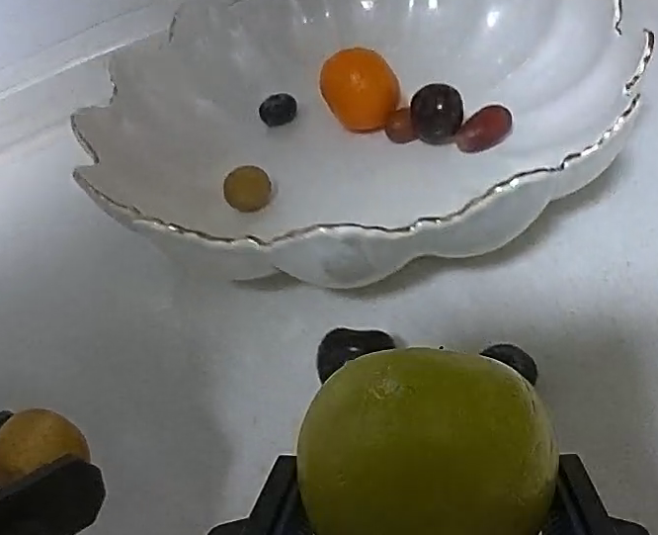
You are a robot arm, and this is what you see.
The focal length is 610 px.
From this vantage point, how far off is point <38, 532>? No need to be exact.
5 in

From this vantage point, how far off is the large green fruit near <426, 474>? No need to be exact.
3 in

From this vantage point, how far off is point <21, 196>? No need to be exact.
15 in

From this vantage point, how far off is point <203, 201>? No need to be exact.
12 in

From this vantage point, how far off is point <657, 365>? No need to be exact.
8 in

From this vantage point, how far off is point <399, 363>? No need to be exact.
4 in

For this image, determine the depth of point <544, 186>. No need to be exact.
7 in

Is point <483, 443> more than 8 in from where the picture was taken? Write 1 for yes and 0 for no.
0

